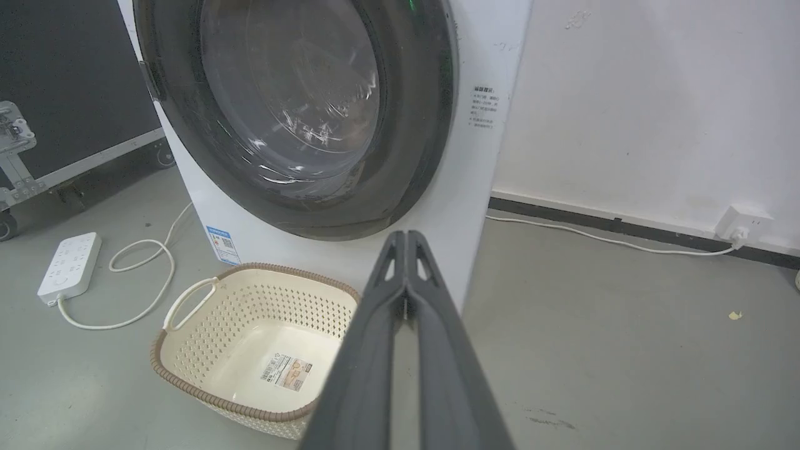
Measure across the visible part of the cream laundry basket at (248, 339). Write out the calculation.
Real size ~ 25.4 cm
Edge pixels: (218, 411), (279, 266)
Size in pixels = sqrt((279 - 218)**2 + (411 - 266)**2) = 157 px
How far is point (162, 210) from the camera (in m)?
1.000
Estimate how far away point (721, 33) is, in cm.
61.2
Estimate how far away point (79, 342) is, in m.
0.607
